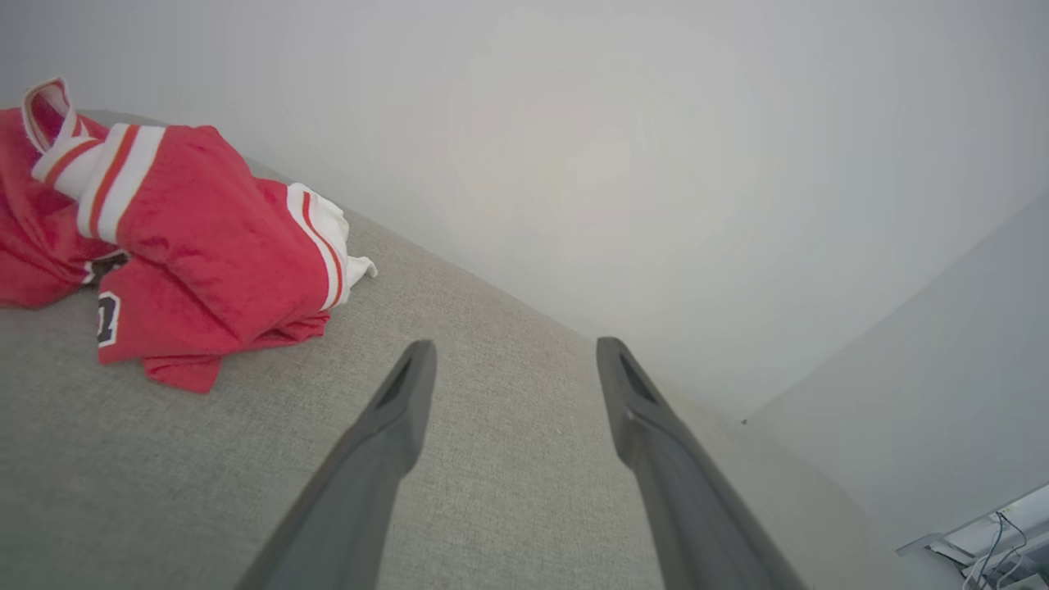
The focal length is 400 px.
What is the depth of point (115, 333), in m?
0.165
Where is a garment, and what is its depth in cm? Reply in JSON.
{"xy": [234, 277], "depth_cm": 17.2}
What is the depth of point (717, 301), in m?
0.610
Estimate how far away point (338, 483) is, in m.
0.065
